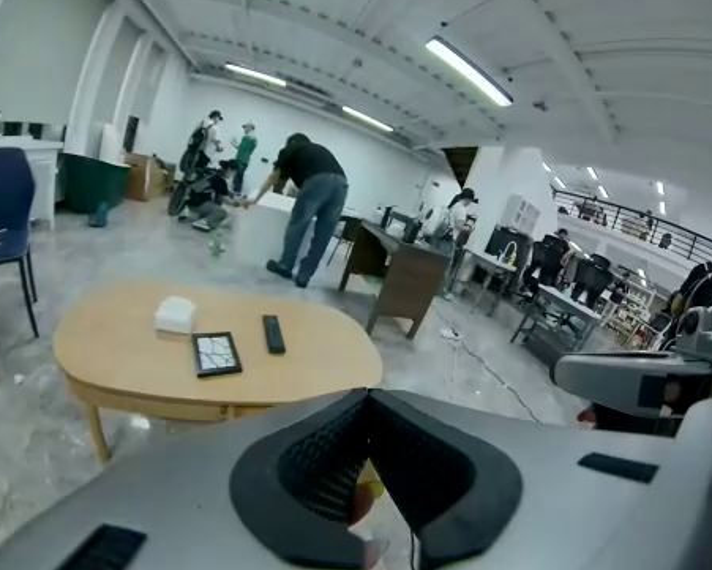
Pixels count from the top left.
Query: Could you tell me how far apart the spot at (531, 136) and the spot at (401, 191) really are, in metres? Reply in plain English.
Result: The 3D distance between the spot at (531, 136) and the spot at (401, 191) comes to 3.18 m.
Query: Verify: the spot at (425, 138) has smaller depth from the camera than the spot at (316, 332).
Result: nope
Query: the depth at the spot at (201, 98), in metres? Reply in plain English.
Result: The camera sees the spot at (201, 98) at a depth of 3.69 m.
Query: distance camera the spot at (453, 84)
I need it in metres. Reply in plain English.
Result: The spot at (453, 84) sits 2.49 m from the camera.
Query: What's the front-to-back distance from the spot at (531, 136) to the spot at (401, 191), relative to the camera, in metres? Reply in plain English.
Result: Along the optical axis, the spot at (401, 191) is offset behind the spot at (531, 136) by 2.80 m.
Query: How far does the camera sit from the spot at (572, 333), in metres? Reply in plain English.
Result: Looking through the camera, the spot at (572, 333) is about 2.47 m away.
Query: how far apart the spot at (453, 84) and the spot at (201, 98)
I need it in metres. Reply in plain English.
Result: The distance from the spot at (453, 84) to the spot at (201, 98) is 4.95 m.
